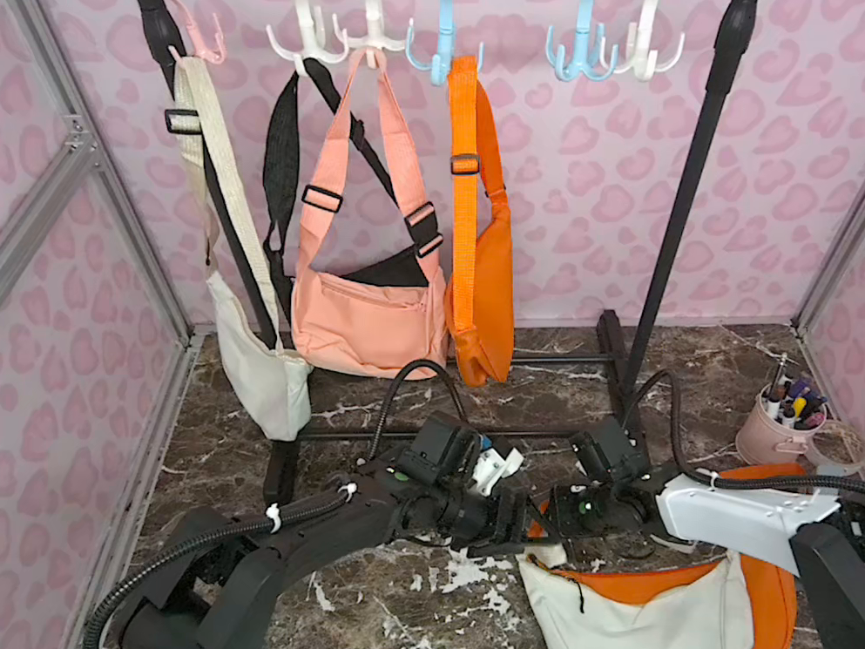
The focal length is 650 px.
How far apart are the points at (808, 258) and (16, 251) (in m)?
1.210
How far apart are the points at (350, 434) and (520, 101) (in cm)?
58.4
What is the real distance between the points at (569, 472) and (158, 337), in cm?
78.9
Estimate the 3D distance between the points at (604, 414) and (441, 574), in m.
0.390
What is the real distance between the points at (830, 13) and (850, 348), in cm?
55.2
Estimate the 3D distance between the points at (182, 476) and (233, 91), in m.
0.581
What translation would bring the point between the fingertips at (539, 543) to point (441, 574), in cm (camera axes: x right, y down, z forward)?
-12.8, 6.7, 9.2
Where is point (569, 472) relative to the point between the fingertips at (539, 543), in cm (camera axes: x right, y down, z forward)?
7.1, -6.2, 19.7
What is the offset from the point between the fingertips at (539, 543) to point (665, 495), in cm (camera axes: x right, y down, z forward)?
10.7, -9.0, -16.8
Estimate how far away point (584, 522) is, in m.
0.838
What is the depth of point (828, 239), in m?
1.130
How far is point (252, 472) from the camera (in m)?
1.034
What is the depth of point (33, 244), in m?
0.807
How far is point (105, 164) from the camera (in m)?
0.975
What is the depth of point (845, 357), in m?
1.165
